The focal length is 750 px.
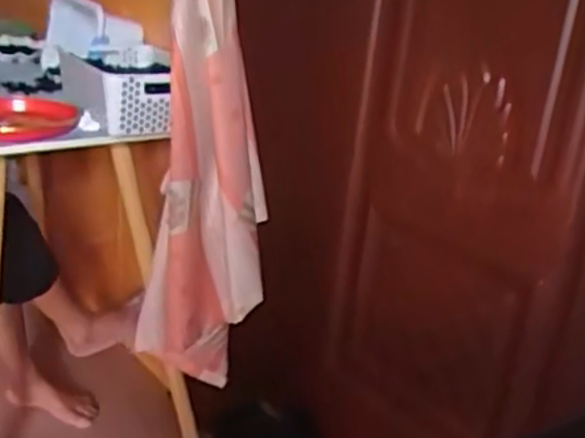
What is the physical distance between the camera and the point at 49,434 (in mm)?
1661

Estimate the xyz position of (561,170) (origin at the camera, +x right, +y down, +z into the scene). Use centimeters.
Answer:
(39.9, -7.1, 111.1)

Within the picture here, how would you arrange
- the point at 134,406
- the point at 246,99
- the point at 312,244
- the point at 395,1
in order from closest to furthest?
the point at 395,1, the point at 246,99, the point at 312,244, the point at 134,406

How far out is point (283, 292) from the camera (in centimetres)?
155.1

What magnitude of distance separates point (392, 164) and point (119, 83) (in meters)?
0.54

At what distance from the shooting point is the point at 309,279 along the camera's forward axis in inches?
61.59

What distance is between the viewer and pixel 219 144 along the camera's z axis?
1430 millimetres

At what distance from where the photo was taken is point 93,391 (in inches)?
68.58

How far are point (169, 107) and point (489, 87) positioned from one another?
0.55 m

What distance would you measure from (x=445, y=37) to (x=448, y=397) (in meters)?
0.70

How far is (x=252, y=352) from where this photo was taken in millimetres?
1590

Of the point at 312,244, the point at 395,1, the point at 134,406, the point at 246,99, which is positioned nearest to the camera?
the point at 395,1

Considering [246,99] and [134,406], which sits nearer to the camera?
[246,99]

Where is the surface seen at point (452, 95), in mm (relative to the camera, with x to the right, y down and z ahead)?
(248, -192, 1162)

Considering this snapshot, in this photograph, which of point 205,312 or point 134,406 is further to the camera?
point 134,406

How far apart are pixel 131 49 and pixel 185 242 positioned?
42.5 cm

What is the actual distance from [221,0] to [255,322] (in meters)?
0.65

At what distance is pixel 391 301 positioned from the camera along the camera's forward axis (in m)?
1.51

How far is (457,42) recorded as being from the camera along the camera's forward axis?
4.468 ft

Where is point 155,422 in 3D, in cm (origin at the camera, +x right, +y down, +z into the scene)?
(-31.7, 47.1, 173.2)

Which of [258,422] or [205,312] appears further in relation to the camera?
[258,422]

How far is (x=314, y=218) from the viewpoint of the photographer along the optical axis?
151.8cm

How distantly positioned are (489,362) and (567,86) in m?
0.57
